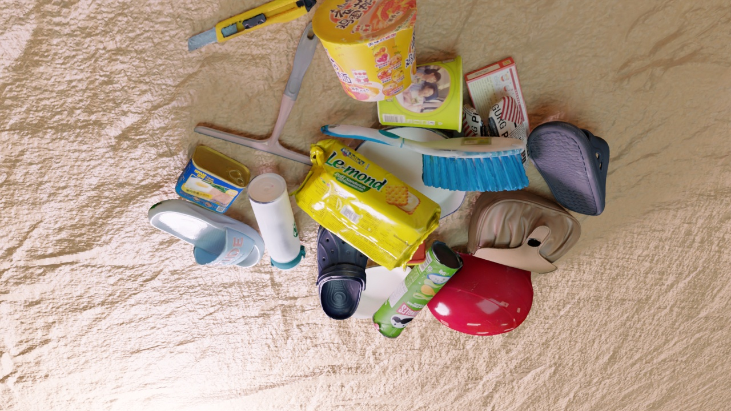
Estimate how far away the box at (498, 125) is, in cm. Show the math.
Edges: (463, 106), (526, 168)
Physical size across the view ≈ 14.1 cm
Size in the image = √((526 − 463)² + (168 − 106)²) = 88 px
Focal length ≈ 520 px
Distance = focal length × physical size / size in the image = 520 × 14.1 / 88 = 83.3 cm
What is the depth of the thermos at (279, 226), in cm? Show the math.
Edges: (262, 173), (290, 269)
Physical size across the view ≈ 18.1 cm
Size in the image = √((290 − 262)² + (269 − 173)²) = 100 px
Distance = focal length × physical size / size in the image = 520 × 18.1 / 100 = 94.1 cm
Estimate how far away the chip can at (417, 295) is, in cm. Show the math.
Edges: (451, 250), (378, 330)
Physical size across the view ≈ 21.8 cm
Size in the image = √((451 − 378)² + (330 − 250)²) = 108 px
Distance = focal length × physical size / size in the image = 520 × 21.8 / 108 = 105.0 cm
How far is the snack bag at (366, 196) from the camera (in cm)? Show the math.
Edges: (310, 146), (436, 228)
Physical size across the view ≈ 25.0 cm
Size in the image = √((436 − 310)² + (228 − 146)²) = 150 px
Distance = focal length × physical size / size in the image = 520 × 25.0 / 150 = 86.7 cm
